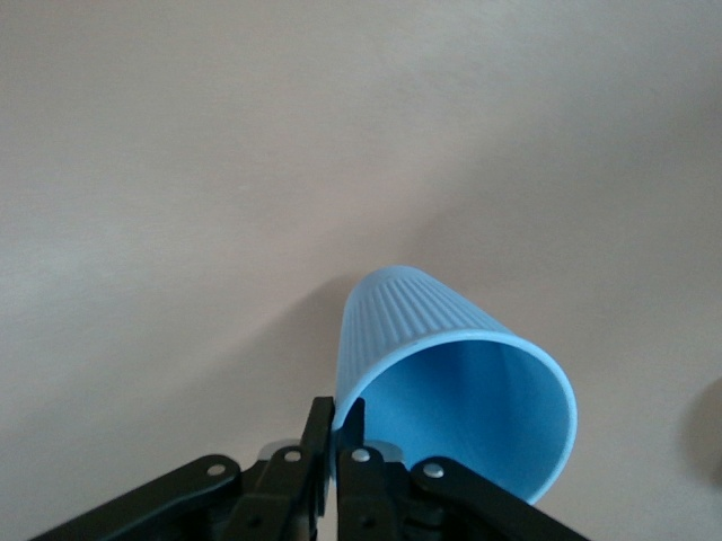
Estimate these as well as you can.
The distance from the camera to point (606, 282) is 0.326 m.
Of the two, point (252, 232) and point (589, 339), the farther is point (589, 339).
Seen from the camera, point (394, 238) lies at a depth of 0.296 m.
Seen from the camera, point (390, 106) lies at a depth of 0.276 m.
